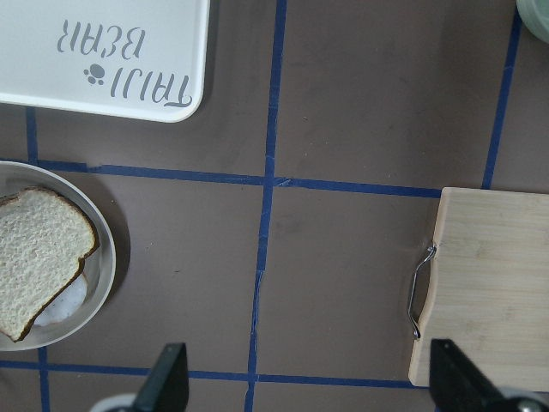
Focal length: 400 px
To center the gripper on the bread at <48, 236>, go left or right?
left
Required end-effector translation to the plate at <18, 176> in mm?
282 to the left, then 60 up, then 262 forward
How far forward must the end effector still travel before its fingertips draw even with the bread at <48, 236> in mm? Just the number.
253
